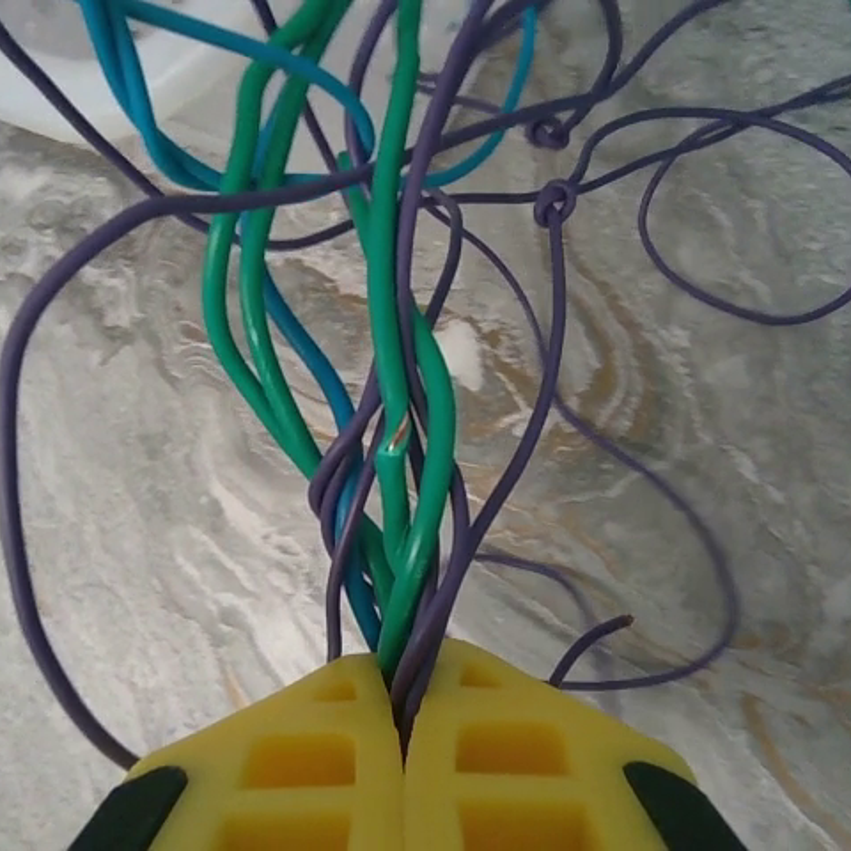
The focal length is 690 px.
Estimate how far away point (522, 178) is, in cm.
19.0
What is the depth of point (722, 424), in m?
0.154
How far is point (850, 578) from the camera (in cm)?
13.7
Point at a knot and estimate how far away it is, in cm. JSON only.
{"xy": [555, 202], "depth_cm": 18.2}
